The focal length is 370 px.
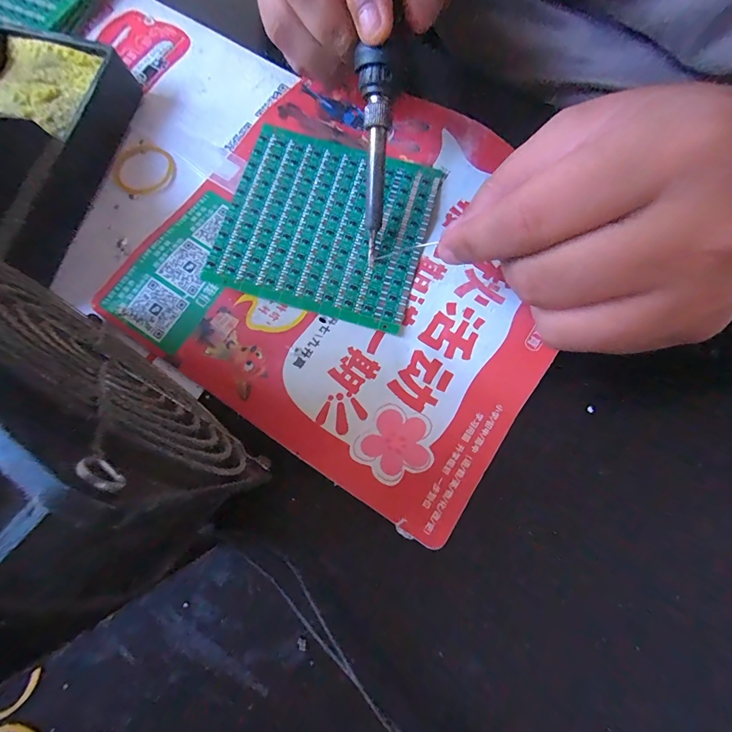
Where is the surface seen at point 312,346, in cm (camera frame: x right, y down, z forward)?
(-2.5, -0.9, 17.6)

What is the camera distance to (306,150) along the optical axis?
0.199 meters

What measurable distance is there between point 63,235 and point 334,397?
163mm

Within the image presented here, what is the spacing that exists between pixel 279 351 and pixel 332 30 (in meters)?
0.138

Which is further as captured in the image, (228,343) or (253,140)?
(253,140)

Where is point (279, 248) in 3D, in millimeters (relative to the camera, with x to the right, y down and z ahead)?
(-43, -59, 188)

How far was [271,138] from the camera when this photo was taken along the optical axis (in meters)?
0.199

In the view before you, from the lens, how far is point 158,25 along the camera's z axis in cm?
22.7

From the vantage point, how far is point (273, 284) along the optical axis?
0.600 ft

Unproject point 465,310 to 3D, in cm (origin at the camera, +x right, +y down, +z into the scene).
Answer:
(4.8, -2.7, 18.0)

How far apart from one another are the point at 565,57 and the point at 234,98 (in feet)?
0.657

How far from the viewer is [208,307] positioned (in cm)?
18.2

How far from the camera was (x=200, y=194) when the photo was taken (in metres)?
0.198

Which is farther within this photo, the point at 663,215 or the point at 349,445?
the point at 349,445

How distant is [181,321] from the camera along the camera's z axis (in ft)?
0.592

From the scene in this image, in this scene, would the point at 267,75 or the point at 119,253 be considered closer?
the point at 119,253

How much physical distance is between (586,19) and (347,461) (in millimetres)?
280

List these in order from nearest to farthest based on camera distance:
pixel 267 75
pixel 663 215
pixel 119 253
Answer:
pixel 663 215 < pixel 119 253 < pixel 267 75

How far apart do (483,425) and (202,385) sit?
13.3cm

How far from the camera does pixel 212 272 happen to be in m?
0.182

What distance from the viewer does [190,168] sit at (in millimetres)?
203

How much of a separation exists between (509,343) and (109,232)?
8.31 inches

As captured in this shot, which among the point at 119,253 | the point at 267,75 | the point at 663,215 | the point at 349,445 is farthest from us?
the point at 267,75
